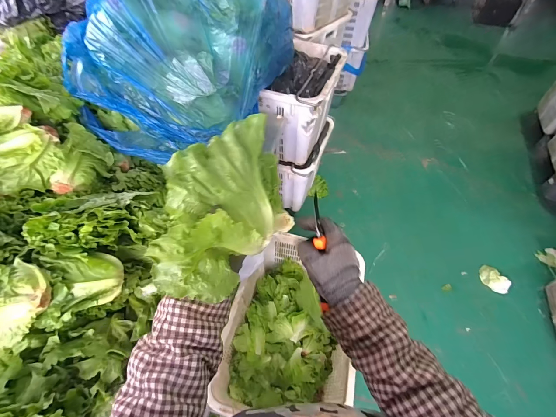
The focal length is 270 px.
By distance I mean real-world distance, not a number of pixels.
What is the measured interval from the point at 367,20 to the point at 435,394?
2.274m

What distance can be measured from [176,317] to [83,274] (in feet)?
0.943

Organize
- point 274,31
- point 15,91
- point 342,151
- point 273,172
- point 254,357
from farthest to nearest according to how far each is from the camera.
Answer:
point 342,151, point 254,357, point 274,31, point 15,91, point 273,172

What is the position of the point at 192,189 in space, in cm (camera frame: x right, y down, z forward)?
(-10.7, -2.4, 34.1)

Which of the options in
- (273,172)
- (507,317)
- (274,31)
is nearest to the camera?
(273,172)

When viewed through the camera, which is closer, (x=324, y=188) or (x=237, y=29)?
(x=237, y=29)

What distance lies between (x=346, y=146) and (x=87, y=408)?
195.4 centimetres

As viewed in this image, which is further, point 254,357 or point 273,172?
point 254,357

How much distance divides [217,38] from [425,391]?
78.0 centimetres

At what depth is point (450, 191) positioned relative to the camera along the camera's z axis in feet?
6.048

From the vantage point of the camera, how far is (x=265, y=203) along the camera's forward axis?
1.264 ft

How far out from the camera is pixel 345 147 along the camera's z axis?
2033mm

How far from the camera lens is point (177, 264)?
1.059 ft

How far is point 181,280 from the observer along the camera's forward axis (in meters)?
0.326

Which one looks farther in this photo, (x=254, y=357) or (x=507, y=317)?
(x=507, y=317)

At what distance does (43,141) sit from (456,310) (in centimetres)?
181.0

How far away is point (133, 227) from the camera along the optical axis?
553 mm

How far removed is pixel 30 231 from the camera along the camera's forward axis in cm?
46.8

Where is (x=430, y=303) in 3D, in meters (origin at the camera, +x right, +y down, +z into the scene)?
(0.824, 0.513, 1.472)

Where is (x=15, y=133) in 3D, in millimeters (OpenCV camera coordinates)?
(-553, -159, 576)

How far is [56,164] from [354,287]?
67.0cm

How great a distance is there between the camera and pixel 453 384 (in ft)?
0.959

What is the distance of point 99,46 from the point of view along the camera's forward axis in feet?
2.363
